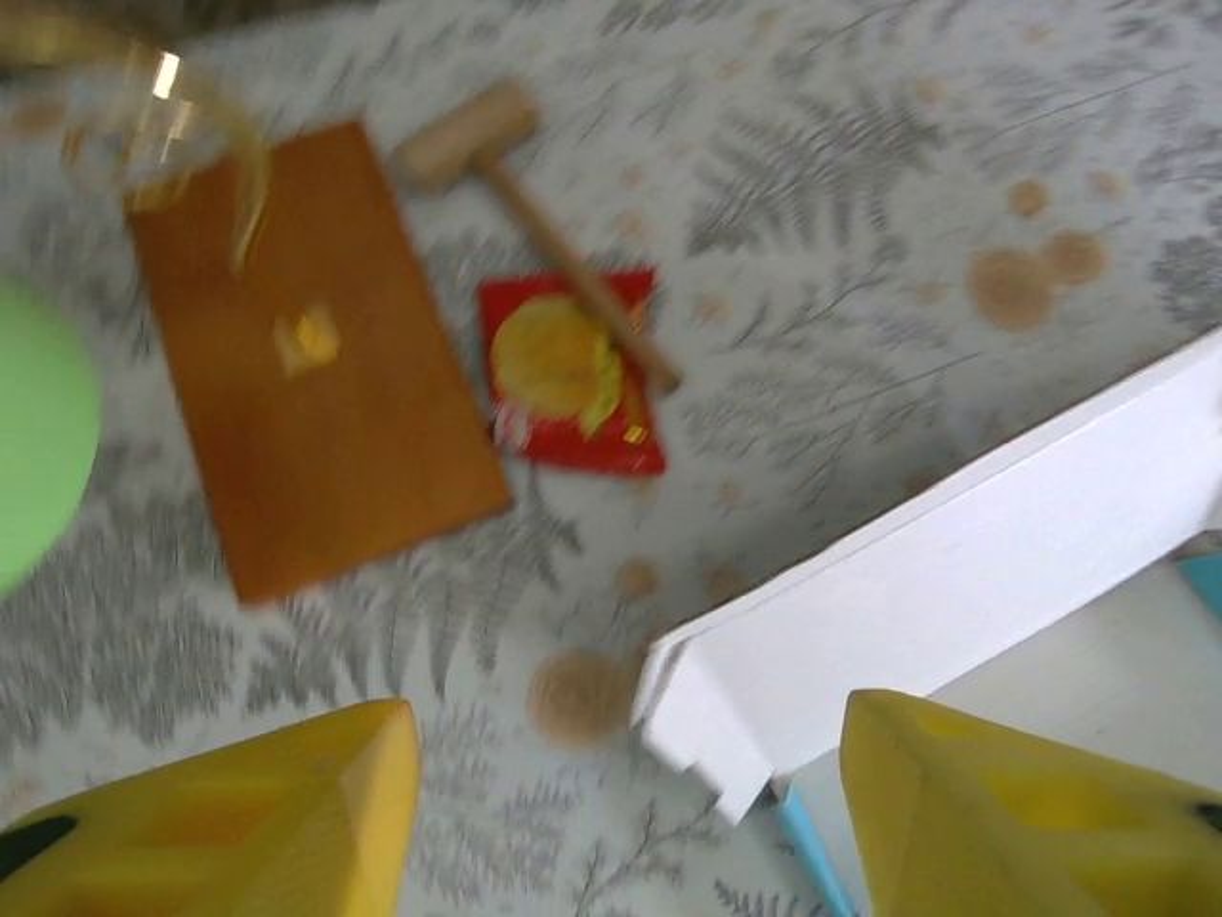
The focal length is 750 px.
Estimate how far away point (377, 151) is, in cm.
35.8
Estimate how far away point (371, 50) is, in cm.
39.7
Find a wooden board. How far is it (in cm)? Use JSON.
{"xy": [304, 363], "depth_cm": 33.0}
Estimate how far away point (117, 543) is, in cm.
32.5
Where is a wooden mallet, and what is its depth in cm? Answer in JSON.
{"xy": [468, 136], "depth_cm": 35.7}
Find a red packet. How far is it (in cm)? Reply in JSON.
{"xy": [571, 371], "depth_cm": 32.9}
